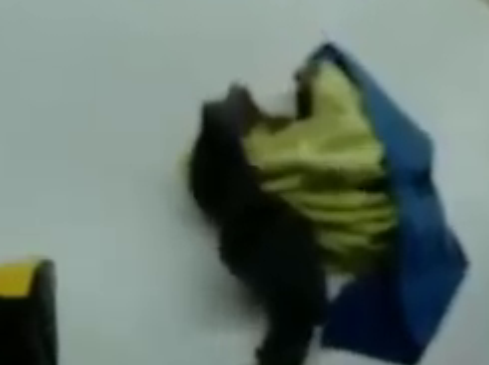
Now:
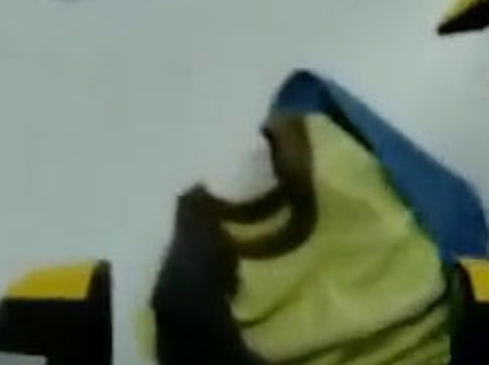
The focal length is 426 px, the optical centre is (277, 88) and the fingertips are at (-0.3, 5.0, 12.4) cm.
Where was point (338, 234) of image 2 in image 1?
[319, 119]
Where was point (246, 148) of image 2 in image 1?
[283, 90]
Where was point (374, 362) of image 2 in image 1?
[323, 202]
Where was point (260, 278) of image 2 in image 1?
[265, 137]
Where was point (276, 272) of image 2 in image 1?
[274, 139]
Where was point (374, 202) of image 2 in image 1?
[346, 108]
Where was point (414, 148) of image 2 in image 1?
[393, 104]
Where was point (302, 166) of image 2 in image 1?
[309, 85]
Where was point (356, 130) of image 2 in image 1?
[352, 77]
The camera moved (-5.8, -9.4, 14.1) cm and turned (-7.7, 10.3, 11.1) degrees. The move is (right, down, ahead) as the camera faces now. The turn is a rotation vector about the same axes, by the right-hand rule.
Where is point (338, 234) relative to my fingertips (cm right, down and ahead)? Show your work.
Same point in image 1: (319, 119)
Lens distortion: small
Without the rotation = (319, 119) rotated by (7.7, -10.3, -11.1) degrees = (242, 61)
Parallax in y = 61 - 234 = -173 px
Pixels from centre = 61 - 88 = -27 px
Depth = (focal length * move down - pixels from centre * move ahead) / parallax = (426 * (-9.4) - (-27) * 14.1) / (-173) = (-4004.4 - (-380.7)) / (-173) = -3623.7 / (-173) = 20.9 cm
Right of the camera ≈ 3.2 cm
Down from the camera ≈ 7.5 cm
Offset = (right, down, depth) - fingertips = (3.2, 7.5, 20.9) - (-0.3, 5.0, 12.4) = (3.5, 2.5, 8.5) cm
Would closing now pinch that exact spot? no
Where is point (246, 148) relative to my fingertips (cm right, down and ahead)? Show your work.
Same point in image 1: (283, 90)
Lens distortion: small
Without the rotation = (283, 90) rotated by (7.7, -10.3, -11.1) degrees = (200, 39)
Parallax in y = 39 - 148 = -109 px
Pixels from centre = 39 - 88 = -49 px
Depth = (focal length * move down - pixels from centre * move ahead) / parallax = (426 * (-9.4) - (-49) * 14.1) / (-109) = (-4004.4 - (-690.9)) / (-109) = -3313.5 / (-109) = 30.4 cm
Right of the camera = (x - centre x) * depth / focal length = (246 - 277) * 30.4 / 426 = -2.2 cm
Down from the camera = (y - centre y) * depth / focal length = (148 - 88) * 30.4 / 426 = 4.3 cm
Offset = (right, down, depth) - fingertips = (-2.2, 4.3, 30.4) - (-0.3, 5.0, 12.4) = (-1.9, -0.7, 18.0) cm
Would closing now pinch that exact spot? no
